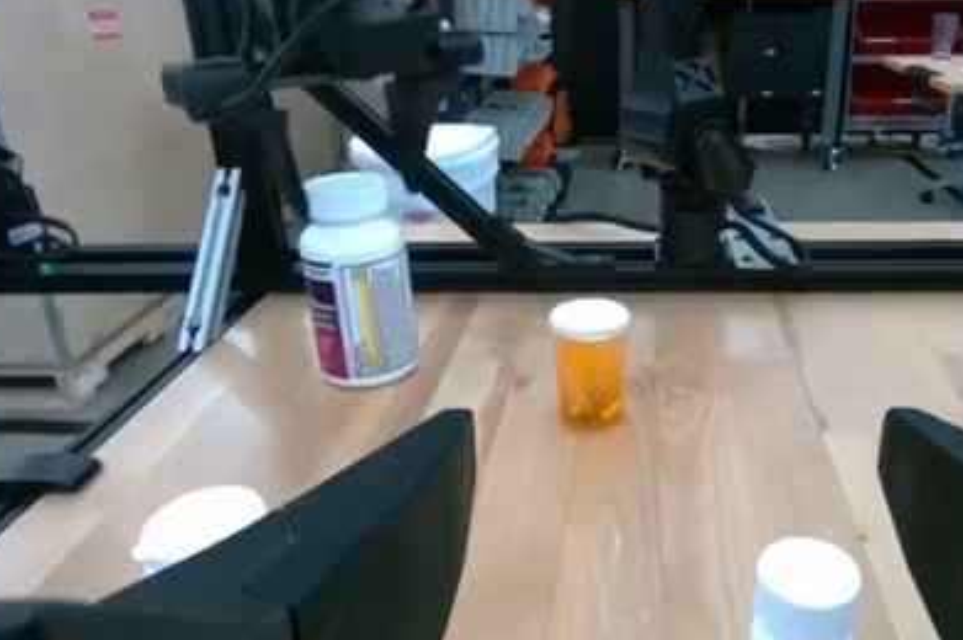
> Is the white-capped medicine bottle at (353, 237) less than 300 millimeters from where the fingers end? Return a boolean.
false
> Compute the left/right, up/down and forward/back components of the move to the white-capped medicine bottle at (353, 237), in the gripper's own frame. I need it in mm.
The fingertips will meet the white-capped medicine bottle at (353, 237) after a gripper-frame move of 159 millimeters left, 76 millimeters down and 366 millimeters forward.
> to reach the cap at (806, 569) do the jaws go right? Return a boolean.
true
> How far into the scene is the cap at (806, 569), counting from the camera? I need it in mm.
The picture puts the cap at (806, 569) at a depth of 258 millimeters.
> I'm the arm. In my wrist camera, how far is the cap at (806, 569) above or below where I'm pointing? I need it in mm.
Viewed through the wrist-mounted camera, the cap at (806, 569) is displaced vertically from the gripper's boresight by 116 millimeters down.
